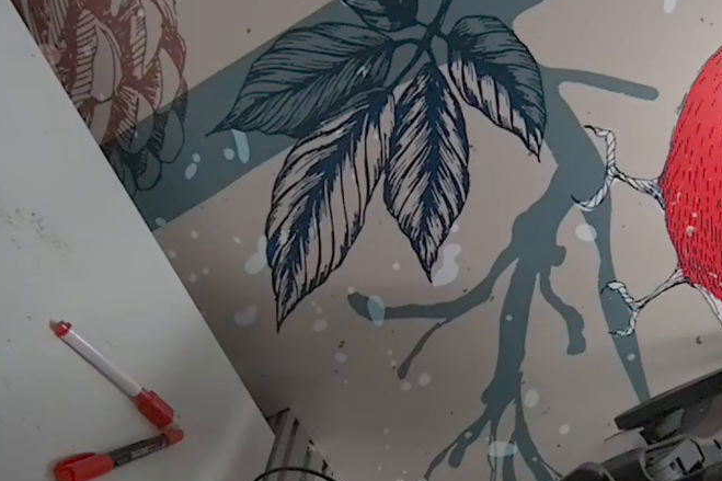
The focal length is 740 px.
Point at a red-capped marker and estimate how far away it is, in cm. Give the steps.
Position in the image: (140, 394)
Opposite edges: (61, 321), (171, 424)
Apparent span = sqrt((171 - 61)^2 + (424 - 321)^2) = 151 px
Actual span: about 10.1 cm
Depth = focal length * actual span / apparent span = 740 * 10.1 / 151 = 49.5 cm
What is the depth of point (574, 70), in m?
0.649
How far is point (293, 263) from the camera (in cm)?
73.0
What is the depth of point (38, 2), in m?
0.657
